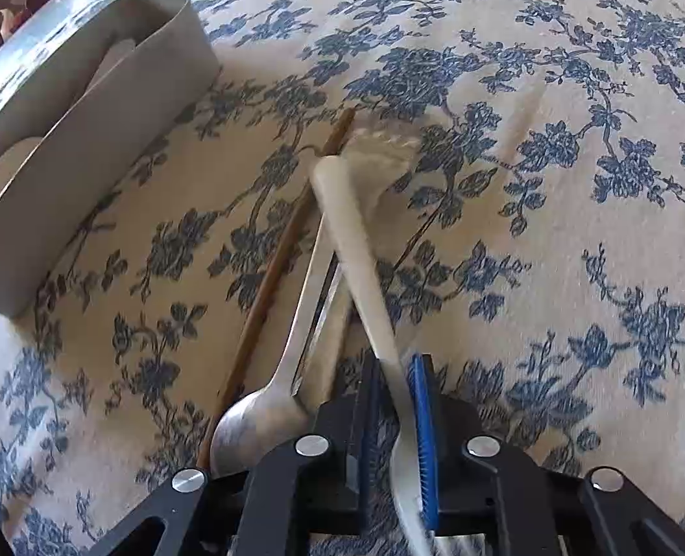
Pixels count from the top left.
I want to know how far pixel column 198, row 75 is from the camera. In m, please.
Maybe 0.197 m.
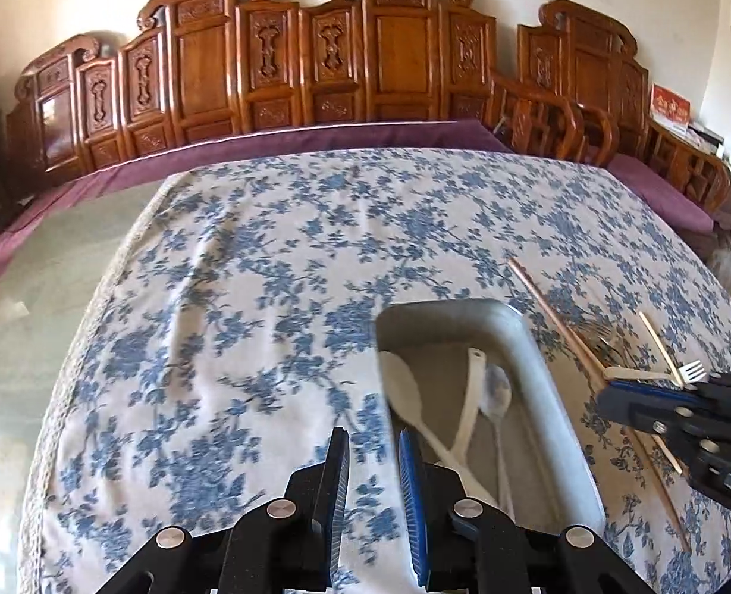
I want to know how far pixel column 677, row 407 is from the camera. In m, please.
Maybe 0.114 m.
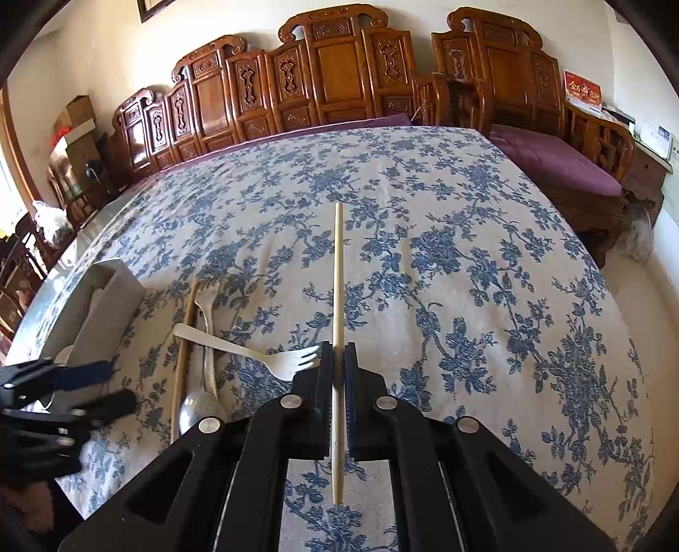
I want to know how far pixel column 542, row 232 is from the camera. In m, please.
Maybe 0.225 m.
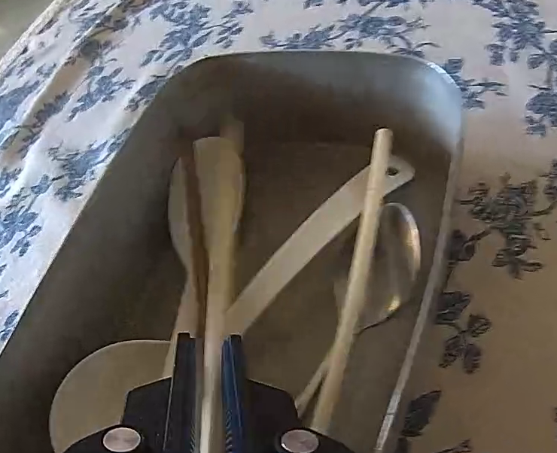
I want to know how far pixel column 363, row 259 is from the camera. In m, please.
Maybe 0.153 m.
